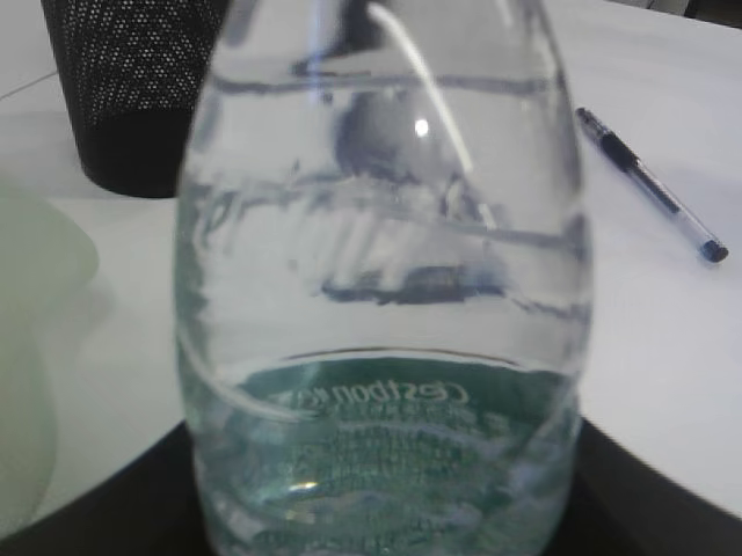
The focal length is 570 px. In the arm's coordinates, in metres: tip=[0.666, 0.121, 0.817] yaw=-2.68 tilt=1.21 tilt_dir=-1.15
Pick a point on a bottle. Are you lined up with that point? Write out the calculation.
Bottle: at (383, 242)
Spot straight below the gripper: (350, 536)
Gap right in the picture ≈ 0.010 m
Gap up in the picture ≈ 0.138 m
Picture right, in the arm's axes = (cos(yaw), sin(yaw)) = (cos(-2.68), sin(-2.68)) = (-0.895, -0.445)
Picture up, in the arm's axes = (-sin(yaw), cos(yaw)) = (0.445, -0.895)
Move = gap right × picture right + gap up × picture up = 0.010 × (-0.895, -0.445) + 0.138 × (0.445, -0.895) = (0.052, -0.128) m
New position = tip + move = (0.666, 0.121) + (0.052, -0.128) = (0.718, -0.007) m
Length of the move = √(0.052² + (-0.128)²) = 0.138 m
Lined up (within 0.02 m)? 0.138 ≥ 0.02, so no
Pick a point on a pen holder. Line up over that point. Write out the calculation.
Pen holder: at (132, 57)
Spot straight below the gripper: (350, 536)
Gap right in the picture ≈ -0.099 m
Gap up in the picture ≈ 0.151 m
Picture right, in the arm's axes = (cos(yaw), sin(yaw)) = (cos(-2.68), sin(-2.68)) = (-0.895, -0.445)
Picture up, in the arm's axes = (-sin(yaw), cos(yaw)) = (0.445, -0.895)
Move = gap right × picture right + gap up × picture up = -0.099 × (-0.895, -0.445) + 0.151 × (0.445, -0.895) = (0.156, -0.091) m
New position = tip + move = (0.666, 0.121) + (0.156, -0.091) = (0.822, 0.030) m
Length of the move = √(0.156² + (-0.091)²) = 0.181 m
Already lined up (within 0.02 m)? 0.181 ≥ 0.02, so no
